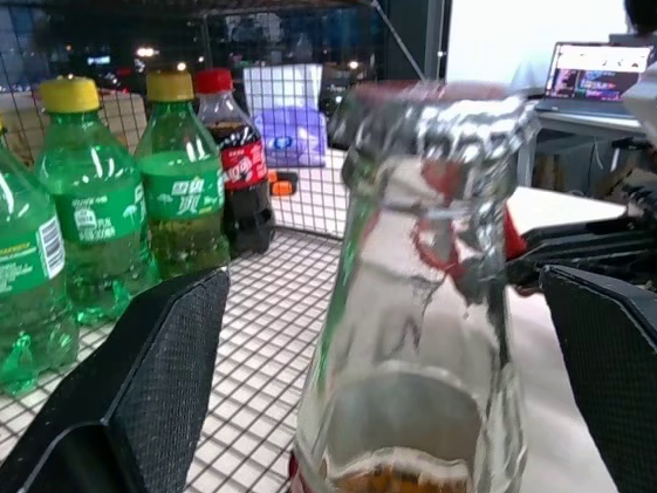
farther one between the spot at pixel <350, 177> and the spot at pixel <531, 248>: the spot at pixel <531, 248>
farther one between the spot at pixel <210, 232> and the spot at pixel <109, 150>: the spot at pixel <210, 232>
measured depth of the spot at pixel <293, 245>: 17 inches
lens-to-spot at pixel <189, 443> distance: 3 inches
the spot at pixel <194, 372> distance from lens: 3 inches
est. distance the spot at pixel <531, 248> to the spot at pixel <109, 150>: 10 inches
